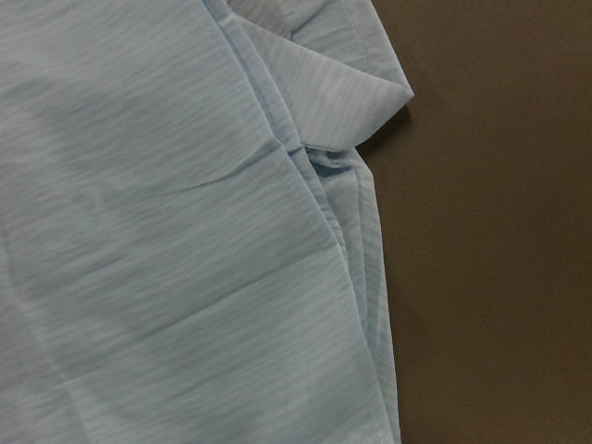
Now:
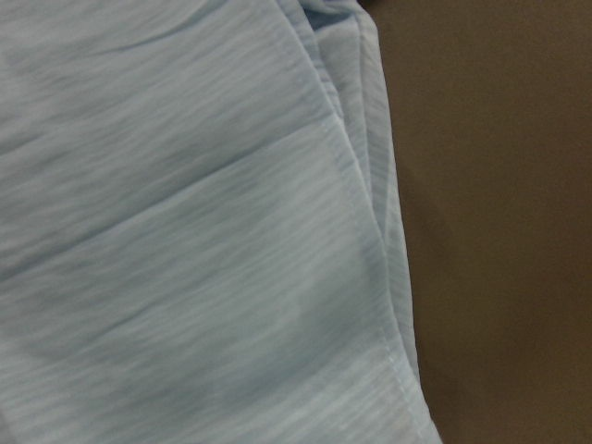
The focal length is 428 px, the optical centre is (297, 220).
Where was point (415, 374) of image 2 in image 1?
out of view
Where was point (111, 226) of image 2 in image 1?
[173, 323]
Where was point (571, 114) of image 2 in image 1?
[529, 244]
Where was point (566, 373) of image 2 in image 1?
out of view
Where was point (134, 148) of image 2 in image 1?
[191, 266]
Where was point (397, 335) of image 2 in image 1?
[384, 415]
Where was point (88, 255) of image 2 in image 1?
[157, 344]
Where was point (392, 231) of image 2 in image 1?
[382, 334]
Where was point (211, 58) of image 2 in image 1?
[247, 200]
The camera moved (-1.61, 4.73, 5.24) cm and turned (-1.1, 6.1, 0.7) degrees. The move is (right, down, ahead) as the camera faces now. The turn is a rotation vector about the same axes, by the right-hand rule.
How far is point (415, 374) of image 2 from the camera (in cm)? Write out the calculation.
In image 1: out of view, so can't triangulate
Depth by eye ≈ 15.8 cm
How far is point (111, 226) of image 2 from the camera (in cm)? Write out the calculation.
In image 1: (173, 323)
Lens distortion: small
Corrected for the turn = (173, 323) rotated by (1.1, -6.1, -0.7) degrees = (124, 320)
Disparity in y = 320 - 226 = 94 px
Pixels from centre = 320 - 220 = 100 px
Depth = (focal length · move down - pixels from centre · move ahead) / disparity = (428 · 4.73 - 100 · 5.24) / 94 = (2024.44 - 524) / 94 = 1500.44 / 94 = 16.0 cm
